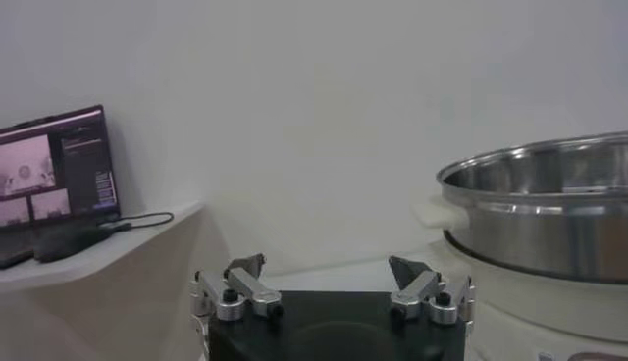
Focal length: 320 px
hey which is further back, pixel (34, 56) or pixel (493, 61) Answer: Pixel (34, 56).
depth from camera for pixel (374, 265) Answer: 69.5cm.
What's the as-the-crow-flies distance from the laptop screen at (53, 171) to pixel (279, 26)? Answer: 63.5cm.
Camera-to-laptop screen at (53, 171) range? Answer: 76.6cm.
Tell me how far into the scene pixel (220, 19) sits, measured from the camera. Answer: 69.9cm.
I want to know how far pixel (279, 26) is from the camera. Answer: 68.4cm.
Quick one: depth of pixel (1, 223)? Answer: 79.5cm.
